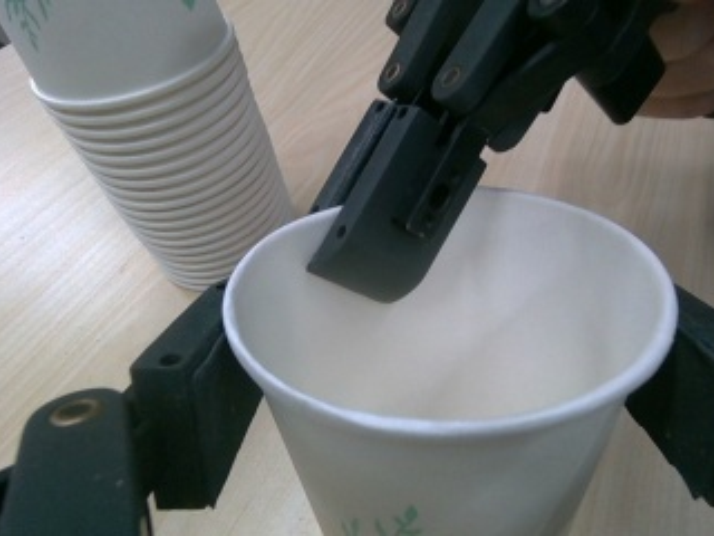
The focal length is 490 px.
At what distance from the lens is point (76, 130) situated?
0.174 metres

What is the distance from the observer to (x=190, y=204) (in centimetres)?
19.6

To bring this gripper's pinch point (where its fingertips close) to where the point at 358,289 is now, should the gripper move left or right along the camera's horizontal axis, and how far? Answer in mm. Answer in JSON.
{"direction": "left", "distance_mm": 17}

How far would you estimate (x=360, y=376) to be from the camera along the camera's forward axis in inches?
4.30

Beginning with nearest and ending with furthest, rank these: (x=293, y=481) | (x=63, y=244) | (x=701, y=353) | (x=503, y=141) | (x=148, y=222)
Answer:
(x=701, y=353) → (x=503, y=141) → (x=293, y=481) → (x=148, y=222) → (x=63, y=244)

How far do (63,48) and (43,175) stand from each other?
0.666ft

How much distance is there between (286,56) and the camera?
383mm

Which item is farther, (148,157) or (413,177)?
(148,157)

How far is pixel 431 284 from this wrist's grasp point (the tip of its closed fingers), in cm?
0.9

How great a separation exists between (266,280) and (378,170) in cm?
3.4

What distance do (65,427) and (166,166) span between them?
136 millimetres

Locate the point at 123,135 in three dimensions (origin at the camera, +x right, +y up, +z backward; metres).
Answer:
(-0.078, 0.045, -0.169)

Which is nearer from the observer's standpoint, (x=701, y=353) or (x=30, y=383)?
(x=701, y=353)

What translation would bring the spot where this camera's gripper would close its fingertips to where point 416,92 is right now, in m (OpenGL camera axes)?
(-0.003, 0.050, -0.003)

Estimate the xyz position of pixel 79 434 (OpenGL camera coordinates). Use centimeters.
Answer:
(-3.3, -2.0, -6.1)

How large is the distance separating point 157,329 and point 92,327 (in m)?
0.033

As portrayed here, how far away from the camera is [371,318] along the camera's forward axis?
0.341 ft

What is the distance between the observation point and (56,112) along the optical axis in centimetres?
17.1

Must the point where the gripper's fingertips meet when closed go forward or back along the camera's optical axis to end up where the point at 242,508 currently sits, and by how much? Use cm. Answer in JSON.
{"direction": "forward", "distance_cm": 5.9}

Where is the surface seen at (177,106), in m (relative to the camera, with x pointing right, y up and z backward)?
(-0.060, 0.054, -0.167)

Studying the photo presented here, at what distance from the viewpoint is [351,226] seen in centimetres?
9.9

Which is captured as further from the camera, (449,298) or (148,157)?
(148,157)

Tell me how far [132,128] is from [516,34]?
13.3cm

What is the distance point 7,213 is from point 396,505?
32.1cm

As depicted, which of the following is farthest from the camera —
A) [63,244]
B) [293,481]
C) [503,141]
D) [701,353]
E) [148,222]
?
[63,244]

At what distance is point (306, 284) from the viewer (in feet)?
0.299

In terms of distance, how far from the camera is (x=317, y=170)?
286 millimetres
